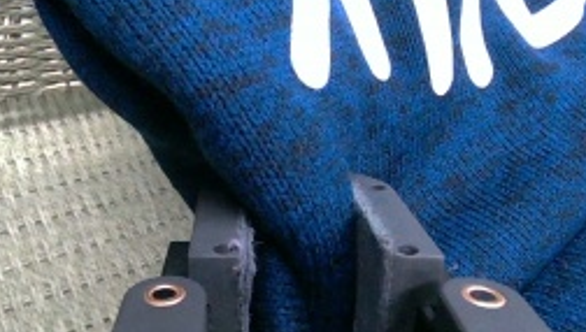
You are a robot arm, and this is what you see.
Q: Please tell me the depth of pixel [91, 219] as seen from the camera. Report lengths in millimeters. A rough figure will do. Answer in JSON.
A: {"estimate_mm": 312}
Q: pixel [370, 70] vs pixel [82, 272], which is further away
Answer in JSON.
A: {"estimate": "pixel [82, 272]"}
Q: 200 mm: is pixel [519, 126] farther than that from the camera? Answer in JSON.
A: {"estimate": false}
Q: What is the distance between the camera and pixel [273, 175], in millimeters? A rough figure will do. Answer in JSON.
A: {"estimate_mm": 84}
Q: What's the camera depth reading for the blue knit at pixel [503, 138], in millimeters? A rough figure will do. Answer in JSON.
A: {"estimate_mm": 136}
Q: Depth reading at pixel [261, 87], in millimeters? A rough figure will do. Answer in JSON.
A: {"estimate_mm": 84}
